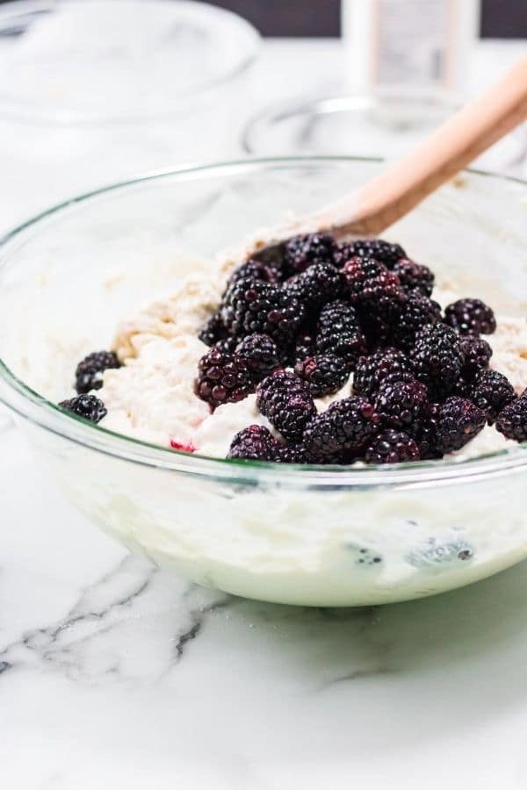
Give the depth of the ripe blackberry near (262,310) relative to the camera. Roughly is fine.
54 cm.
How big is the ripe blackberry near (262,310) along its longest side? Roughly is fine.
3 cm.
